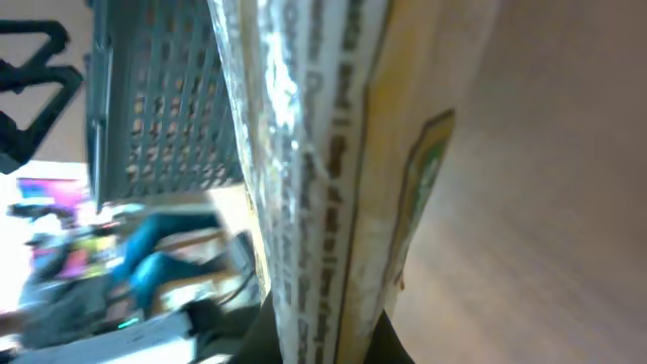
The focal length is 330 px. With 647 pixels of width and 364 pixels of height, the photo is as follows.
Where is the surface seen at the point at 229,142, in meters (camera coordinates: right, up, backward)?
(-0.155, 0.066, -0.562)

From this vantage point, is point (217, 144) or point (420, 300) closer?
point (420, 300)

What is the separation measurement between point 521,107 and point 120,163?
495mm

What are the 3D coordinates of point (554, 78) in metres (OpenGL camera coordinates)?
(0.197, 0.086, -0.274)

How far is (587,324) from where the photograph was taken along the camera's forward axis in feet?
0.83

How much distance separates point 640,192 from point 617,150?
1.32 inches

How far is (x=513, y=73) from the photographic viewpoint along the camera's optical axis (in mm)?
299

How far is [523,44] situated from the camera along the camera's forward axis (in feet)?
0.96

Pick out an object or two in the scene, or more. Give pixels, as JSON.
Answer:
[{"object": "packet", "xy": [324, 172]}]

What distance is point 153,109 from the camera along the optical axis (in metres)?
0.45

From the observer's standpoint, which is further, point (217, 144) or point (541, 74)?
point (217, 144)

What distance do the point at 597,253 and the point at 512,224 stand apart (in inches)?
2.49

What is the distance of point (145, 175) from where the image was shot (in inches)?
19.49

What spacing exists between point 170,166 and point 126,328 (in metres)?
0.24

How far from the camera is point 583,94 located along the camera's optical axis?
0.26 m

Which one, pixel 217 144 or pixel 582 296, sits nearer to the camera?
pixel 582 296

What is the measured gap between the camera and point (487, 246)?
12.34 inches

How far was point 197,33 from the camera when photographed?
43.3cm
